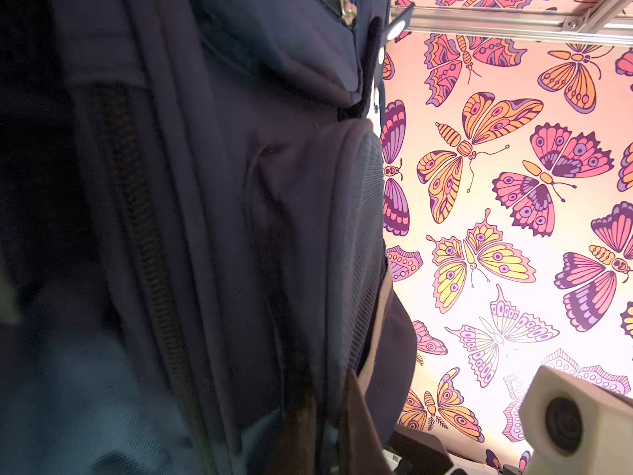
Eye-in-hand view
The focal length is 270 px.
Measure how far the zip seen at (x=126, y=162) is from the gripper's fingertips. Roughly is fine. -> 9 cm.
